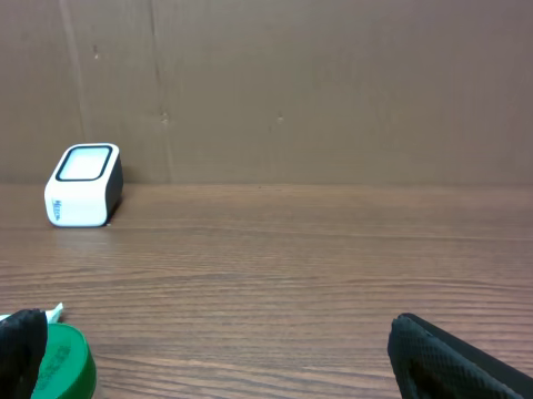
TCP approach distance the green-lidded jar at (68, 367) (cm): 7.5
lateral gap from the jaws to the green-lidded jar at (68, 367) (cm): left by 8.7
